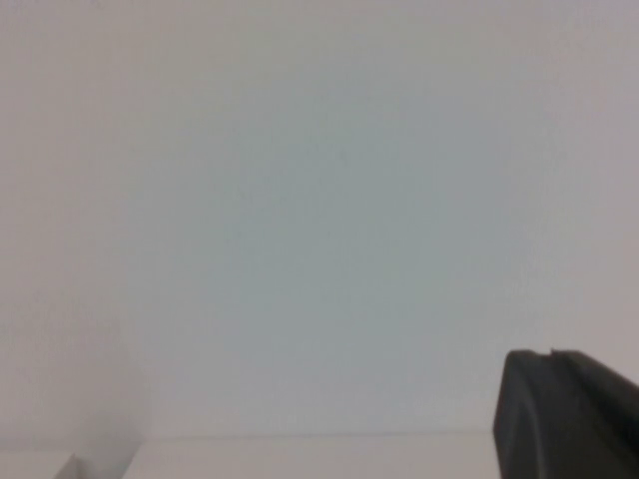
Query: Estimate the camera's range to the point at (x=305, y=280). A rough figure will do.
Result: 23 in
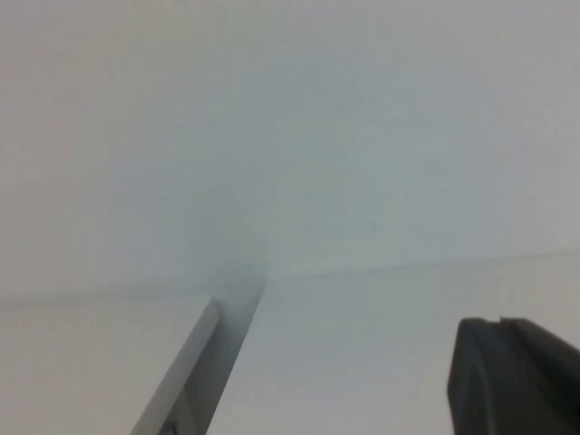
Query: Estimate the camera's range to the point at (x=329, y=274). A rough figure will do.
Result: 25 in
